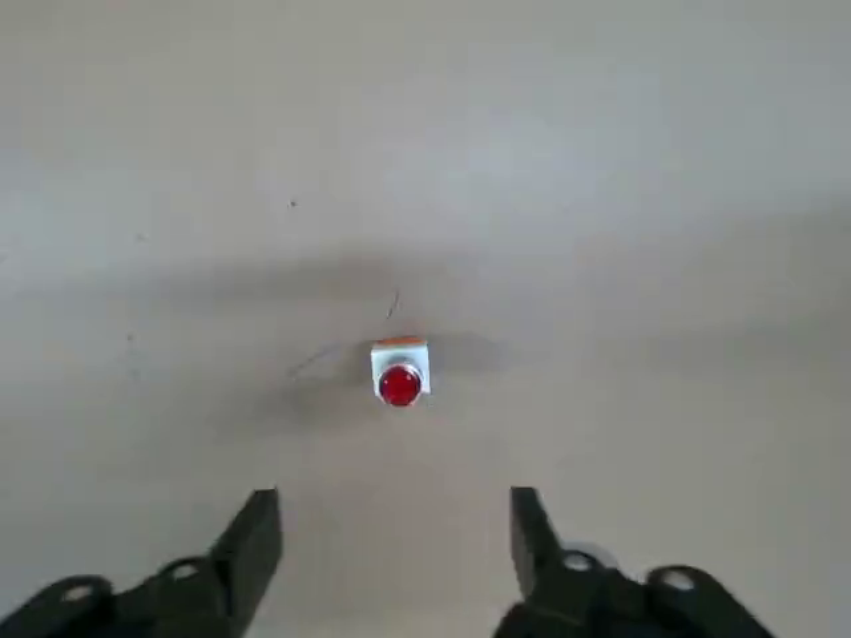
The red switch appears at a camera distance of 303mm.
